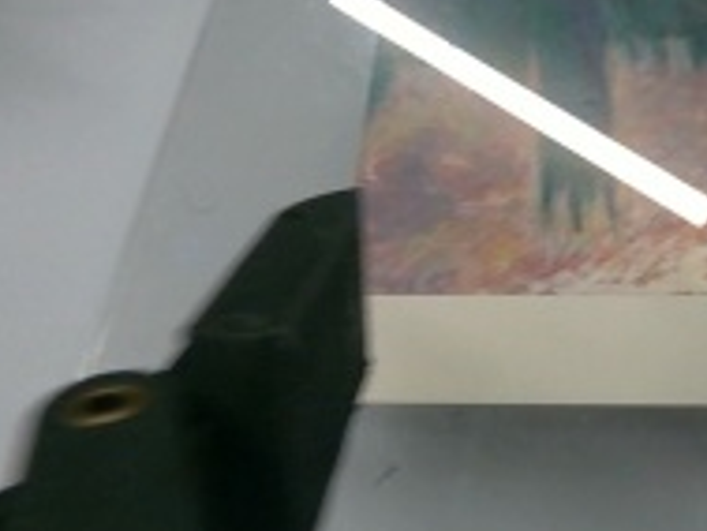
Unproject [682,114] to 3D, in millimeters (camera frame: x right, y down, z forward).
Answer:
(72, -33, 168)

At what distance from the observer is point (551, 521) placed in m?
0.158

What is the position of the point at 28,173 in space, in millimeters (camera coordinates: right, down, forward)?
(-94, -28, 261)

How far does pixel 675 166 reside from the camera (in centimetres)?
16.1

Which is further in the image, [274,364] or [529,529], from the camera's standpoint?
[529,529]

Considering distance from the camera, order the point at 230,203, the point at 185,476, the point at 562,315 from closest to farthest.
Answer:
1. the point at 185,476
2. the point at 562,315
3. the point at 230,203

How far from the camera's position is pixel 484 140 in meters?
0.176

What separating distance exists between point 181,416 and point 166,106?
214mm

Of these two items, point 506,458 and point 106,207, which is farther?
point 106,207

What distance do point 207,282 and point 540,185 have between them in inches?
3.61

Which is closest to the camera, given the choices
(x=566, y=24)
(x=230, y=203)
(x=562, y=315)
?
(x=562, y=315)

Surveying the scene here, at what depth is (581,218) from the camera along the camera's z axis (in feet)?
0.525

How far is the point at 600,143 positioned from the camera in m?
0.169

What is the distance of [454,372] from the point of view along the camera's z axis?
15.2cm

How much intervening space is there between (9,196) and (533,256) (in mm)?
165

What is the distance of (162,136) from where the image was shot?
262 mm

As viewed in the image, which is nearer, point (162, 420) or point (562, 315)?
point (162, 420)

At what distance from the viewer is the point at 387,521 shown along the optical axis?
0.165 meters

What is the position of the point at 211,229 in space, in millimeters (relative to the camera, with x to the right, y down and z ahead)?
(-37, -10, 229)

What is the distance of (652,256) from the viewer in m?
0.152

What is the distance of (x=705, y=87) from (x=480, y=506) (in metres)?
0.102

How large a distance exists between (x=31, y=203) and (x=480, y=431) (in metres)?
0.149

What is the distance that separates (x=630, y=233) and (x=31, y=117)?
0.665 ft
